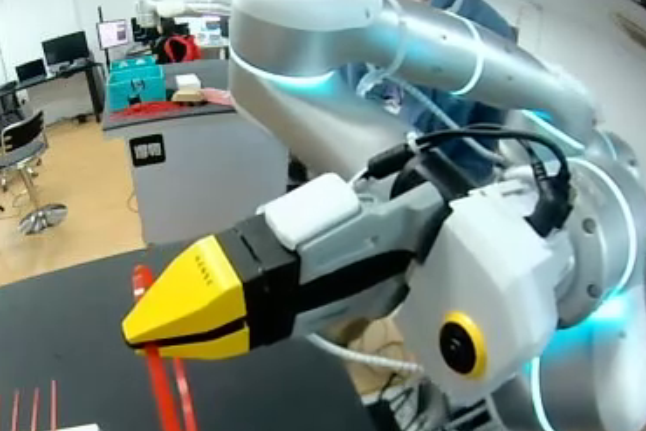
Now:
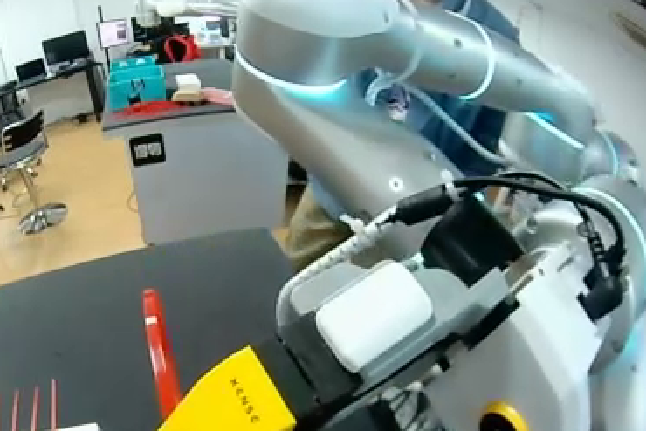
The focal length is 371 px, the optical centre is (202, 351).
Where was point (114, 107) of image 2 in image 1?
[114, 107]
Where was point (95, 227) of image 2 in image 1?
[95, 228]
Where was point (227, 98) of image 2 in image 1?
[226, 98]
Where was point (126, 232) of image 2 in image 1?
[126, 233]
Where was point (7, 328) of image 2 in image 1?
[8, 329]
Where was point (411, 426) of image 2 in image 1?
[411, 427]
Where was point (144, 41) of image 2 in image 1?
[144, 41]
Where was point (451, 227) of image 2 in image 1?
moved
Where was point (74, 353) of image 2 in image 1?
[74, 353]
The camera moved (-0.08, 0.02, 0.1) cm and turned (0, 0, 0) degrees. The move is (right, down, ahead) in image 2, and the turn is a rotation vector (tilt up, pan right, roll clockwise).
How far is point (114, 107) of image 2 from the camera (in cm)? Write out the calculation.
Same point in image 1: (114, 107)
Lens distortion: too large to triangulate
Depth ~ 150.0 cm
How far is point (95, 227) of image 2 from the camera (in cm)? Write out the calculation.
Same point in image 1: (95, 228)
Lens distortion: too large to triangulate
Depth ~ 228.4 cm
